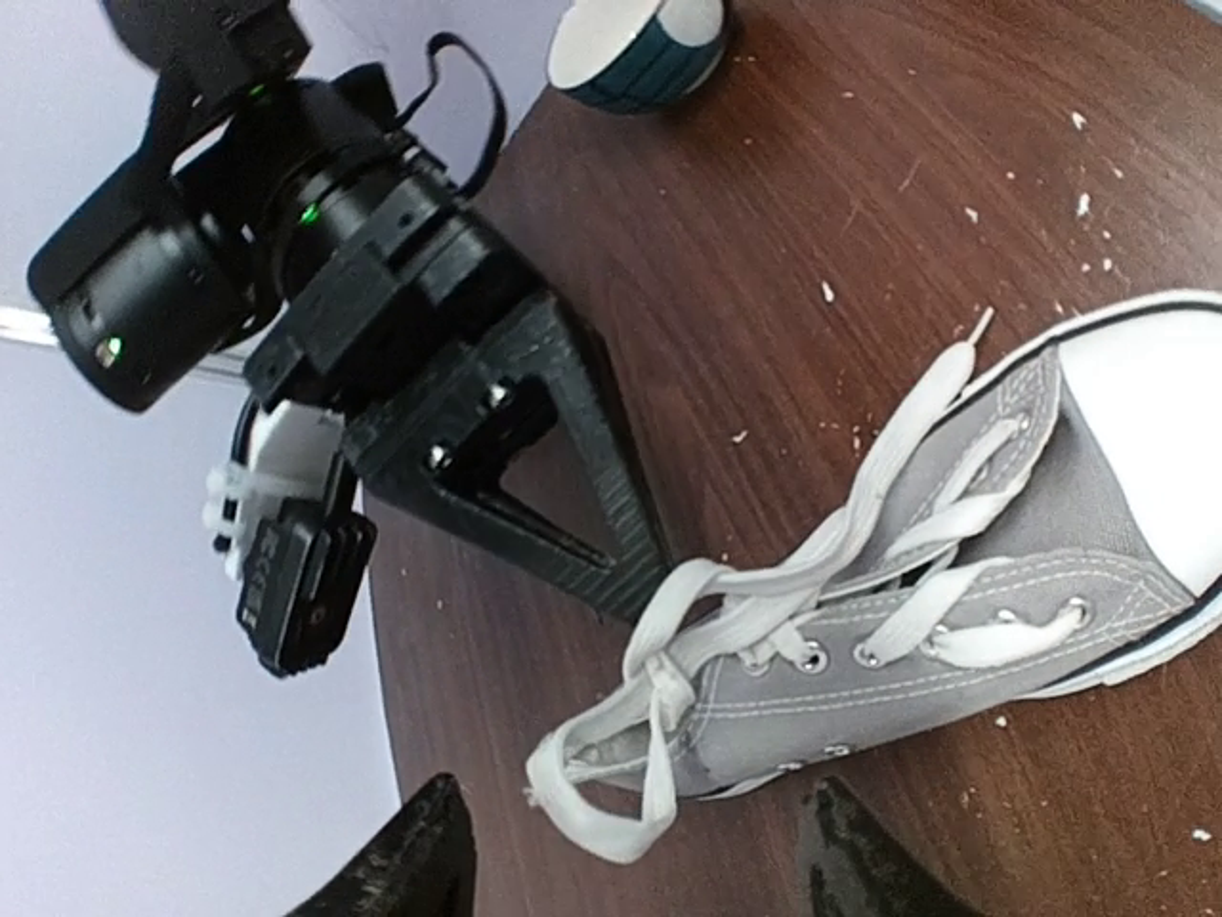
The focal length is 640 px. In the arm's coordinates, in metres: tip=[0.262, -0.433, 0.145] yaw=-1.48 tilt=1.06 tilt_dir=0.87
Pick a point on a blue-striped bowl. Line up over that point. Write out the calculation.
Blue-striped bowl: at (625, 56)
Spot straight below the gripper: (902, 738)
Gap right in the image: about -0.083 m
Gap up in the image: about 0.289 m
Image right, in the arm's axes = (cos(yaw), sin(yaw)) = (cos(-1.48), sin(-1.48)) = (0.091, -0.996)
Image up, in the arm's axes = (-sin(yaw), cos(yaw)) = (0.996, 0.091)
Move = gap right * image right + gap up * image up = -0.083 * (0.091, -0.996) + 0.289 * (0.996, 0.091) = (0.280, 0.109) m
Goal = tip + move = (0.262, -0.433) + (0.280, 0.109) = (0.542, -0.324) m
Distance to move = sqrt(0.280^2 + 0.109^2) = 0.300 m
Lined up before moving (within 0.02 m)? 0.300 >= 0.02, so no
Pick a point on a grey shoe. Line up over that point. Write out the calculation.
Grey shoe: at (1020, 545)
Spot straight below the gripper: (902, 738)
Gap right in the image: about 0.036 m
Gap up in the image: about 0.045 m
Image right, in the arm's axes = (cos(yaw), sin(yaw)) = (cos(-1.48), sin(-1.48)) = (0.091, -0.996)
Image up, in the arm's axes = (-sin(yaw), cos(yaw)) = (0.996, 0.091)
Move = gap right * image right + gap up * image up = 0.036 * (0.091, -0.996) + 0.045 * (0.996, 0.091) = (0.048, -0.032) m
Goal = tip + move = (0.262, -0.433) + (0.048, -0.032) = (0.310, -0.465) m
Distance to move = sqrt(0.048^2 + (-0.032)^2) = 0.058 m
Lined up before moving (within 0.02 m)? 0.058 >= 0.02, so no
